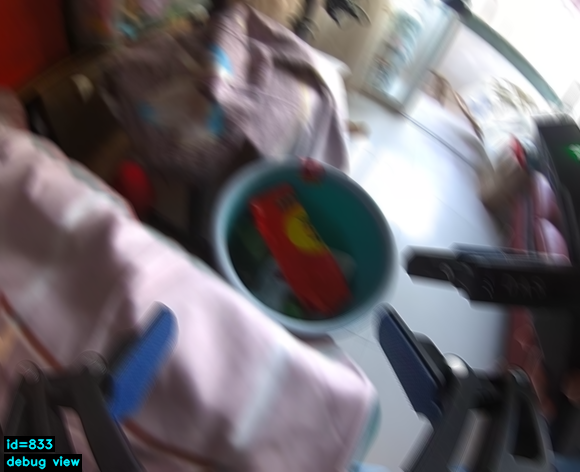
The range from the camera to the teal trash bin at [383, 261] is 335 millimeters.
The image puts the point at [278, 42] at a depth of 395 millimeters.
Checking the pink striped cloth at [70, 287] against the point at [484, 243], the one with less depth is the pink striped cloth at [70, 287].
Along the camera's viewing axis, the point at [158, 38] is 321 millimeters out.
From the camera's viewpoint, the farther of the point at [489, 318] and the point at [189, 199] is the point at [489, 318].
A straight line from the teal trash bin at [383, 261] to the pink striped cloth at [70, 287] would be 351 millimeters long.
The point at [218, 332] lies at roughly 165 millimeters from the camera.
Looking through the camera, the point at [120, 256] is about 153 millimeters away.
